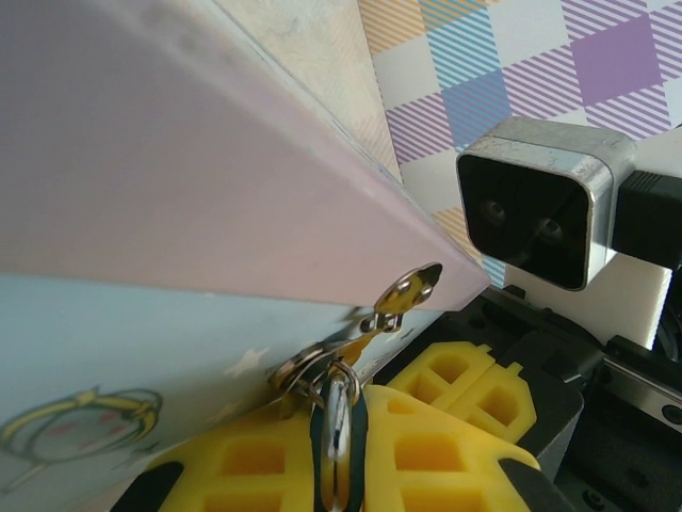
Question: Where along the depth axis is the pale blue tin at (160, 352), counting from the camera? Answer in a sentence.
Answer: The pale blue tin at (160, 352) lies at roughly 2 in from the camera.

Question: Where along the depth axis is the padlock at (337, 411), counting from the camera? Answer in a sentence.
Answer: The padlock at (337, 411) lies at roughly 3 in from the camera.

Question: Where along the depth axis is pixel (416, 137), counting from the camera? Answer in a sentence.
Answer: Pixel (416, 137) lies at roughly 26 in from the camera.

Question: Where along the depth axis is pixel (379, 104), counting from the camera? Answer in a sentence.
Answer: Pixel (379, 104) lies at roughly 23 in from the camera.

